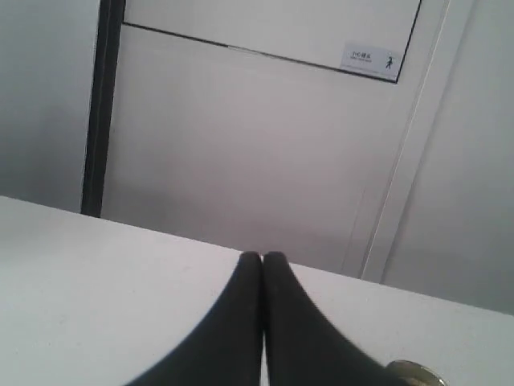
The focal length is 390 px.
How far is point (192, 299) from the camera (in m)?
0.57
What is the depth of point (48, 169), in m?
1.09
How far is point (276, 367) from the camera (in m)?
0.07
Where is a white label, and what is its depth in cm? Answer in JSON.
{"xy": [381, 63], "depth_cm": 100.9}
